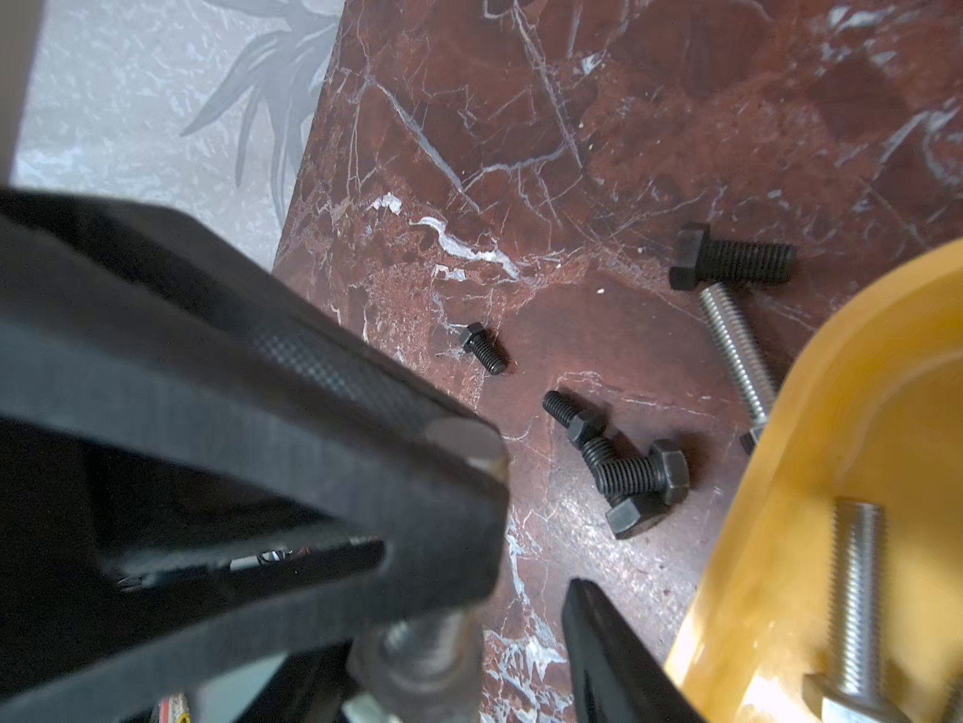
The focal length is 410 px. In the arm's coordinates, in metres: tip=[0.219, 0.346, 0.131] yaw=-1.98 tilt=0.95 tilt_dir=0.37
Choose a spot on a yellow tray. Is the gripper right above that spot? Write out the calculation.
Yellow tray: pixel (913, 415)
Spot straight below the gripper: (467, 595)
Gap right in the image ≈ 0.081 m
Gap up in the image ≈ 0.042 m
Image right, in the arm's axes = (cos(yaw), sin(yaw)) = (cos(-1.98), sin(-1.98)) = (-0.398, -0.917)
Image up, in the arm's axes = (-sin(yaw), cos(yaw)) = (0.917, -0.398)
Move = gap right · image right + gap up · image up = 0.081 · (-0.398, -0.917) + 0.042 · (0.917, -0.398) = (0.006, -0.091) m
New position = tip + move = (0.219, 0.346) + (0.006, -0.091) = (0.225, 0.255) m
Distance to move = √(0.006² + (-0.091)²) = 0.091 m
Lined up (within 0.02 m)? 0.091 ≥ 0.02, so no
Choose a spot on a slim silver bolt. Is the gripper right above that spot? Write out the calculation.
Slim silver bolt: pixel (733, 337)
Spot straight below the gripper: (467, 595)
Gap right in the image ≈ 0.036 m
Gap up in the image ≈ 0.070 m
Image right, in the arm's axes = (cos(yaw), sin(yaw)) = (cos(-1.98), sin(-1.98)) = (-0.398, -0.917)
Image up, in the arm's axes = (-sin(yaw), cos(yaw)) = (0.917, -0.398)
Move = gap right · image right + gap up · image up = 0.036 · (-0.398, -0.917) + 0.070 · (0.917, -0.398) = (0.050, -0.061) m
New position = tip + move = (0.219, 0.346) + (0.050, -0.061) = (0.269, 0.285) m
Distance to move = √(0.050² + (-0.061)²) = 0.079 m
Lined up (within 0.02 m)? 0.079 ≥ 0.02, so no
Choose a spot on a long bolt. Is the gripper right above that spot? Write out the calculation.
Long bolt: pixel (857, 566)
Spot straight below the gripper: (467, 595)
Gap right in the image ≈ 0.064 m
Gap up in the image ≈ -0.002 m
Image right, in the arm's axes = (cos(yaw), sin(yaw)) = (cos(-1.98), sin(-1.98)) = (-0.398, -0.917)
Image up, in the arm's axes = (-sin(yaw), cos(yaw)) = (0.917, -0.398)
Move = gap right · image right + gap up · image up = 0.064 · (-0.398, -0.917) + (-0.002) · (0.917, -0.398) = (-0.027, -0.058) m
New position = tip + move = (0.219, 0.346) + (-0.027, -0.058) = (0.192, 0.288) m
Distance to move = √((-0.027)² + (-0.058)²) = 0.064 m
Lined up (within 0.02 m)? 0.064 ≥ 0.02, so no
